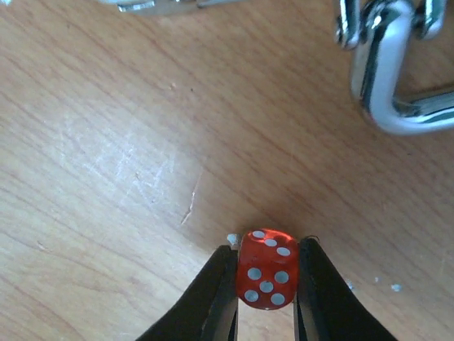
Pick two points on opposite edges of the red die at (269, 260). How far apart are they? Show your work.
Physical size ≈ 2.1 cm
Edge pixels: (263, 308), (273, 230)
Size in pixels = sqrt((273 - 263)^2 + (308 - 230)^2) = 79 px
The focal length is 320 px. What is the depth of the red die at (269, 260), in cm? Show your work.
Distance = focal length * physical size / size in pixels = 320 * 2.1 / 79 = 8.5 cm
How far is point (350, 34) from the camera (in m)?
0.059
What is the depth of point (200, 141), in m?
0.093
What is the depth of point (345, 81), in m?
0.088
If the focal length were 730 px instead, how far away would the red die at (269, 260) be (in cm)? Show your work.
Distance = focal length * physical size / size in pixels = 730 * 2.1 / 79 = 19.4 cm
